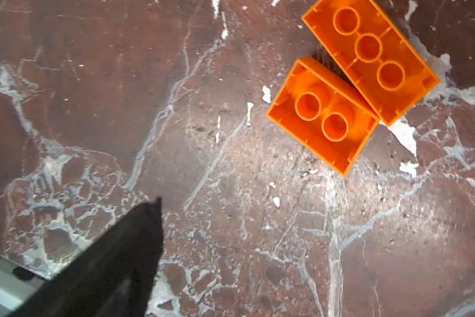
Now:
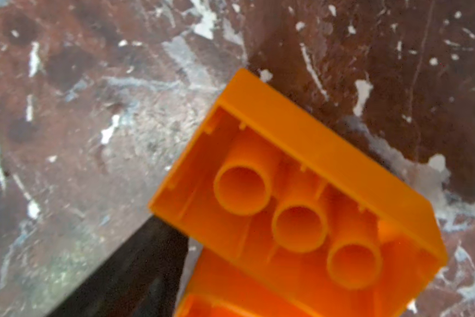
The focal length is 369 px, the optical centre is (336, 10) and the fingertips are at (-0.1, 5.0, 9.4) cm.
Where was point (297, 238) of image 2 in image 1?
[366, 54]
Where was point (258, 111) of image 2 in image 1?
out of view
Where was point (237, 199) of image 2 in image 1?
[342, 26]
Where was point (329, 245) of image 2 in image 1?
[381, 62]
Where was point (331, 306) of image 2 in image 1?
[374, 99]
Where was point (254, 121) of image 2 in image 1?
out of view
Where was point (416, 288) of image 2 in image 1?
[420, 95]
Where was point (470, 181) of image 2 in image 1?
[462, 75]
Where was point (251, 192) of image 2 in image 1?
[350, 24]
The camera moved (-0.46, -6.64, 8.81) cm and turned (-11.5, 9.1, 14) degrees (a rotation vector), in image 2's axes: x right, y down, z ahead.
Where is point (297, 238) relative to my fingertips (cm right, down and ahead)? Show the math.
In image 1: (366, 54)
Lens distortion: small
Without the rotation = (366, 54) rotated by (11.5, -9.1, -14) degrees = (308, -21)
Shift in y = -21 - 238 = -259 px
Pixels from centre = -21 - 10 = -31 px
Depth = (focal length * move down - pixels from centre * move ahead) / shift = (369 * (-6.64) - (-31) * 8.81) / (-259) = (-2450.16 - (-273.11)) / (-259) = -2177.05 / (-259) = 8.4 cm
Right of the camera: about -0.9 cm
Down from the camera: about 4.8 cm
From the fingertips = (right, down, depth) - fingertips = (-0.9, 4.8, 8.4) - (-0.1, 5.0, 9.4) = (-0.8, -0.2, -1.0) cm
Between the fingers? yes
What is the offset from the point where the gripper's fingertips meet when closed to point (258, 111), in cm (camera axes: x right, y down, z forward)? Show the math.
In image 1: out of view, so can't triangulate
Depth by eye: about 8.5 cm
Right of the camera = (x - centre x) * depth / focal length = (258 - 336) * 8.5 / 369 = -1.8 cm
Down from the camera = (y - centre y) * depth / focal length = (111 - 10) * 8.5 / 369 = 2.3 cm
From the fingertips = (right, down, depth) - fingertips = (-1.8, 2.3, 8.5) - (-0.1, 5.0, 9.4) = (-1.7, -2.7, -0.9) cm
Between the fingers? no
